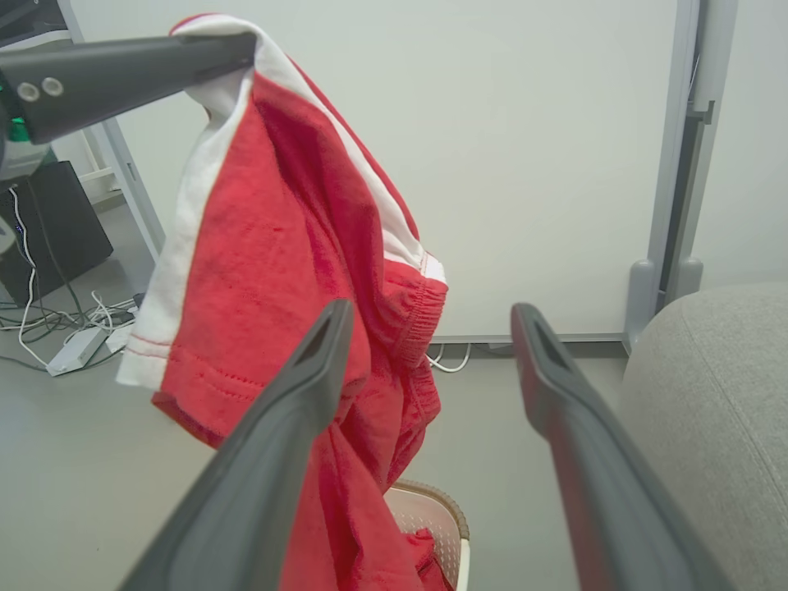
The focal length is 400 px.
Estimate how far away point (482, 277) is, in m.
0.779
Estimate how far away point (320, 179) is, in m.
0.151
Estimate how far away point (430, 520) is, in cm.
48.4
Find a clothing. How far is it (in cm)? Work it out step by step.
Position in the image: (294, 236)
Endpoints: (145, 301), (442, 304)
Apparent size = √((442 - 145)² + (304 - 301)²) = 297 px
Real size ≈ 11.0 cm
Distance from the camera = focal length · real size / apparent size = 400 · 11.0 / 297 = 14.8 cm
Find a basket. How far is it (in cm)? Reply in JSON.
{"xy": [422, 506], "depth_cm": 48.0}
